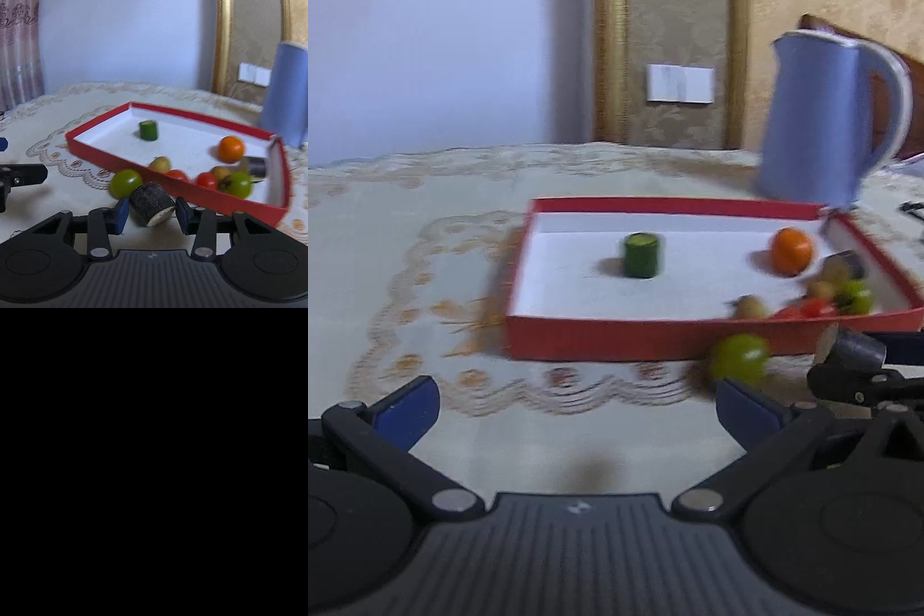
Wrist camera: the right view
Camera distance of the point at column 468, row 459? It's roughly 191 mm from the lens.
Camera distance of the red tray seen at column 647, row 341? It's roughly 249 mm from the lens.
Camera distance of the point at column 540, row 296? It's roughly 312 mm from the lens.
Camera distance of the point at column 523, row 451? It's roughly 200 mm from the lens.
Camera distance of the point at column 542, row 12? It's roughly 794 mm from the lens.
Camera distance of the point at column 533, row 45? It's roughly 836 mm from the lens.
